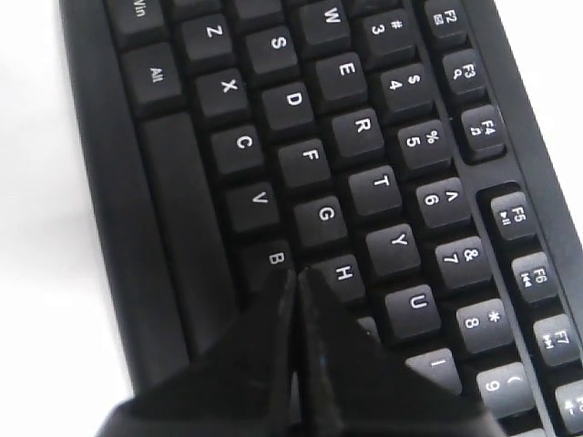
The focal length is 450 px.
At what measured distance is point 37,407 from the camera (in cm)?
14.6

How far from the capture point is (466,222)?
0.140 m

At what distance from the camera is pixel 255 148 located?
0.462ft

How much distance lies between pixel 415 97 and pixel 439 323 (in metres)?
0.070

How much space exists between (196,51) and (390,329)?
106 millimetres

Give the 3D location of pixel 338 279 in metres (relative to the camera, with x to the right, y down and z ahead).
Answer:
(0.014, 0.024, 0.136)

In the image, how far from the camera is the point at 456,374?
0.433ft

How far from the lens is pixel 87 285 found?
151mm

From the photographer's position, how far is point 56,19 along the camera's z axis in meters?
0.163

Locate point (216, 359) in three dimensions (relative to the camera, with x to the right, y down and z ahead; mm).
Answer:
(-12, 25, 72)

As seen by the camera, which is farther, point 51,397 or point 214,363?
point 51,397

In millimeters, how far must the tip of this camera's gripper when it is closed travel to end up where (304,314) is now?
30

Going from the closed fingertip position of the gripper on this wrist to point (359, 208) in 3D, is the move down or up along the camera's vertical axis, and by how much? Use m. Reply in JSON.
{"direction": "up", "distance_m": 0.031}

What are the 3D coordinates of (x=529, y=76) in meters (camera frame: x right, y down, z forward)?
(0.088, -0.045, 0.167)

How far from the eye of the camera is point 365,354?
75mm

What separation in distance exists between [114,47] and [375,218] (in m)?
0.101

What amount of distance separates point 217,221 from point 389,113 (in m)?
0.064

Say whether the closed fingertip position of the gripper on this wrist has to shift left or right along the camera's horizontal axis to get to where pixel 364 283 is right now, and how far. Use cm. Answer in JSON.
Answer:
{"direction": "right", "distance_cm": 2.1}

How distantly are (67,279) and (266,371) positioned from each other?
0.110 m

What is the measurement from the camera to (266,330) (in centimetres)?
8.3

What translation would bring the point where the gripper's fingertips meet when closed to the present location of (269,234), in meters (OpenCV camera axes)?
(-0.008, -0.023, 0.018)

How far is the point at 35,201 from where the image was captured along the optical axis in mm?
154

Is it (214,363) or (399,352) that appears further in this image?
(399,352)

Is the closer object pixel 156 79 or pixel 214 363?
pixel 214 363

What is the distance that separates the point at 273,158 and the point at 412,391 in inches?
3.62
